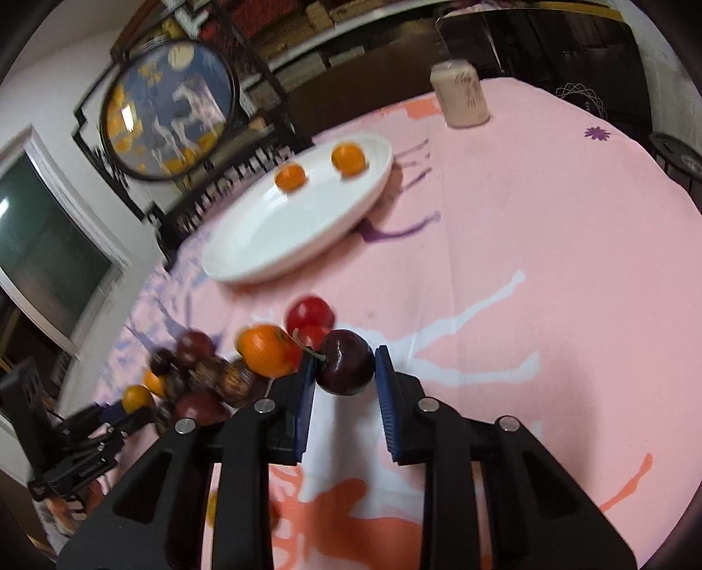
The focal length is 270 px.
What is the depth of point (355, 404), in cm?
13.9
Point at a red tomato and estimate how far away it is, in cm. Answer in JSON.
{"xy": [310, 309], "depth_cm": 17.2}
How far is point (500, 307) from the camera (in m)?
0.131
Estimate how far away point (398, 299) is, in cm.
17.1
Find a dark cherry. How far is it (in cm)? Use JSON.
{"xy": [347, 368], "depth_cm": 11.0}
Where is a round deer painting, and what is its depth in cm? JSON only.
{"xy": [166, 112], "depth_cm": 34.4}
